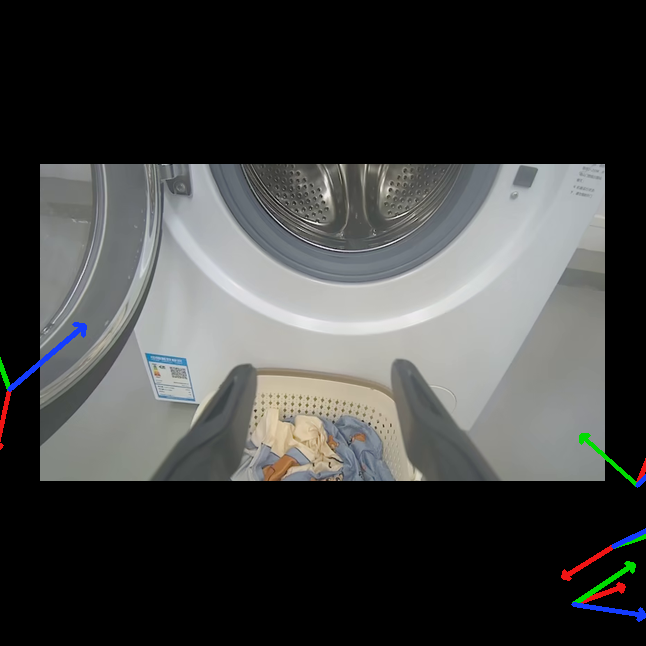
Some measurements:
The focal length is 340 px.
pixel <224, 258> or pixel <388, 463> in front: pixel <224, 258>
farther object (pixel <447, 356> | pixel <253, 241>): pixel <447, 356>
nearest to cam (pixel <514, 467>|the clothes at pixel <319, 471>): the clothes at pixel <319, 471>
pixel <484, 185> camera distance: 381 mm
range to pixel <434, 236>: 418 mm
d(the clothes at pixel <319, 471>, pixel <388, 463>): 113 mm
